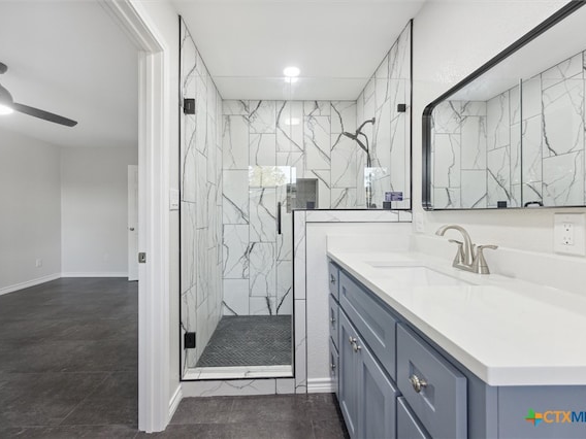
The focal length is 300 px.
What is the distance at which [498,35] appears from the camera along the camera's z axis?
1237mm

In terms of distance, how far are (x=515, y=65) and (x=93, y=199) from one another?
6166 mm

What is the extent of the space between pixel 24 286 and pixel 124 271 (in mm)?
1397

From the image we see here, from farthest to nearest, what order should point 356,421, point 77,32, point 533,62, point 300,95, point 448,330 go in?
point 300,95, point 77,32, point 356,421, point 533,62, point 448,330

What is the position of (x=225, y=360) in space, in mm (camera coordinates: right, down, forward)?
(-495, 1024, 2130)

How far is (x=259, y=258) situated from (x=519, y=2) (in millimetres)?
2575

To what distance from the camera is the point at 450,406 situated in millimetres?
579

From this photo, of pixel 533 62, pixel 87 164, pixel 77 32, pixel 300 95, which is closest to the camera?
pixel 533 62

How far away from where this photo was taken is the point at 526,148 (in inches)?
43.2

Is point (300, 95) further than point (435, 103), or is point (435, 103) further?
point (300, 95)

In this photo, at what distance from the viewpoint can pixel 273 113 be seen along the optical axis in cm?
298

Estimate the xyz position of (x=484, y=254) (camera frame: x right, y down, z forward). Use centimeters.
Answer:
(81, 15, 128)

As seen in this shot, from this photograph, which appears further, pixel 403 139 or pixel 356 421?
pixel 403 139

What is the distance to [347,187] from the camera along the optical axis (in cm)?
285

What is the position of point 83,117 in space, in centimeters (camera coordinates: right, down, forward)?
(-278, -134, 380)

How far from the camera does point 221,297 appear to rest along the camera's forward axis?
9.94 ft

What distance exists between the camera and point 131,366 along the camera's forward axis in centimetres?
218

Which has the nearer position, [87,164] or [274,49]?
[274,49]

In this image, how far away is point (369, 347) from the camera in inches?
42.5

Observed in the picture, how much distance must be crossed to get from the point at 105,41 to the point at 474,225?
8.94 feet

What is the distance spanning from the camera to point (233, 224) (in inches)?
122

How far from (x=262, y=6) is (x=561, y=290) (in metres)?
1.99

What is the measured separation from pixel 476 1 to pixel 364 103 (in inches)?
56.9
